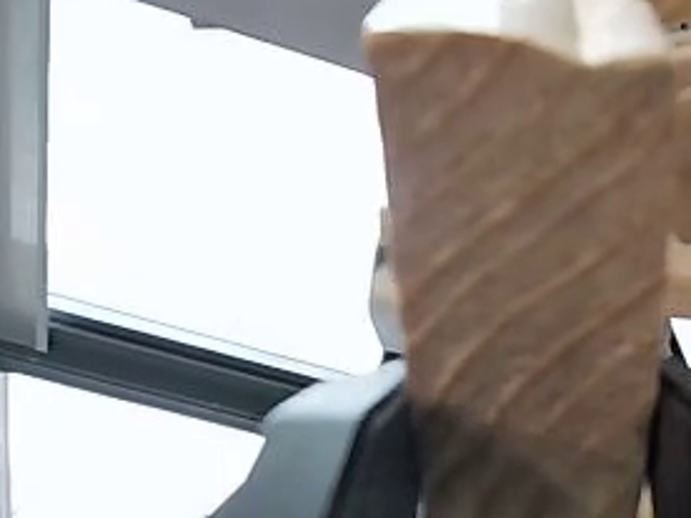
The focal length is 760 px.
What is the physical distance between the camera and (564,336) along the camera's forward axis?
7.9cm

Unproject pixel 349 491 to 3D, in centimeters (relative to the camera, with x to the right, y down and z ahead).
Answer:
(0.0, 2.1, 6.7)

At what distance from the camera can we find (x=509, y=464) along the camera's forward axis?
8.5 centimetres

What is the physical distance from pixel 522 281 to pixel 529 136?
0.015 meters

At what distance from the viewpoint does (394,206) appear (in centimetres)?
8.0

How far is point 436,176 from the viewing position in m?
0.078

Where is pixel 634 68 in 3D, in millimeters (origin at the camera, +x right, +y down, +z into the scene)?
(27, -18, 70)

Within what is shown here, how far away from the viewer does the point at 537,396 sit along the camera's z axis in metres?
0.082

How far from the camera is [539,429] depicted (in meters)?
0.083

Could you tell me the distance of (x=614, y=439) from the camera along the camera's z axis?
8.1 cm

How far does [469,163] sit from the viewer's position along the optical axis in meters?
0.076

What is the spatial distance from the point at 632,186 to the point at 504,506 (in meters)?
0.041

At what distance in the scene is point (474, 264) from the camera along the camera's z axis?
79 mm

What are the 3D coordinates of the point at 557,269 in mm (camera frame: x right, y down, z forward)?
(22, 1, 77)
